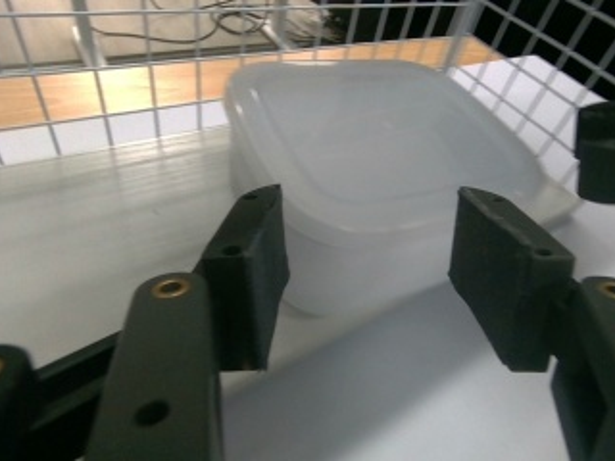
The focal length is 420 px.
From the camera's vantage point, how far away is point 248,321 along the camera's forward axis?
80 millimetres

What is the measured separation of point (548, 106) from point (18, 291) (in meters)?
0.45

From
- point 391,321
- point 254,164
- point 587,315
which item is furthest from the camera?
point 391,321

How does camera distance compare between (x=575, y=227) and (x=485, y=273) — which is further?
(x=575, y=227)

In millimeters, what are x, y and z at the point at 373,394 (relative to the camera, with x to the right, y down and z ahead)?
(29, 71, 179)

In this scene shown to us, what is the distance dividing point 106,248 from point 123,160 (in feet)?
0.20

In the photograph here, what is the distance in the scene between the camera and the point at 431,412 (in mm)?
177

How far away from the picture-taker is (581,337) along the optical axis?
0.07 m

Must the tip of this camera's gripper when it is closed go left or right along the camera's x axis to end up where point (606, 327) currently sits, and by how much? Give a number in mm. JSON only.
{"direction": "right", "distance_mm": 26}

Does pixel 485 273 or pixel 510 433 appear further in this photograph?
pixel 510 433

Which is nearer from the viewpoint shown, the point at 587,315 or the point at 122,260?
the point at 587,315

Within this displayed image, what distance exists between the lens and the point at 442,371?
0.626 feet

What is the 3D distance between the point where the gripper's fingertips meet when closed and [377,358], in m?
0.10

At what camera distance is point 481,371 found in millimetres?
194

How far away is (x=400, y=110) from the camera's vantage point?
20.7 cm

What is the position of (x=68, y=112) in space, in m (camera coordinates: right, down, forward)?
(-0.155, -0.077, 0.284)

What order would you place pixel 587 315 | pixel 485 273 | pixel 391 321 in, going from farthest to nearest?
1. pixel 391 321
2. pixel 485 273
3. pixel 587 315

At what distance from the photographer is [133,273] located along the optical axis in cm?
18.4

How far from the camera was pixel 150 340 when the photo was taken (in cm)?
6.2

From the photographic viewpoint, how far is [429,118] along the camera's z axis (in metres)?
0.21

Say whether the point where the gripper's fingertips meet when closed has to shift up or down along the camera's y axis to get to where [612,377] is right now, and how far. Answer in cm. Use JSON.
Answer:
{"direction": "down", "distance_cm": 1.8}

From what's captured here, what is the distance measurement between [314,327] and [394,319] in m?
0.05

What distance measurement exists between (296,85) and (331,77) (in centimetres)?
2.0

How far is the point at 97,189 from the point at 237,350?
16.6 cm

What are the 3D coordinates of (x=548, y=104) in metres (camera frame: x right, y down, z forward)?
(0.245, -0.128, 0.403)

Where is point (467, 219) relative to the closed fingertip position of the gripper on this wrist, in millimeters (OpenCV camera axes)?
(19, -5, -13)

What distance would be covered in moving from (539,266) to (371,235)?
0.248ft
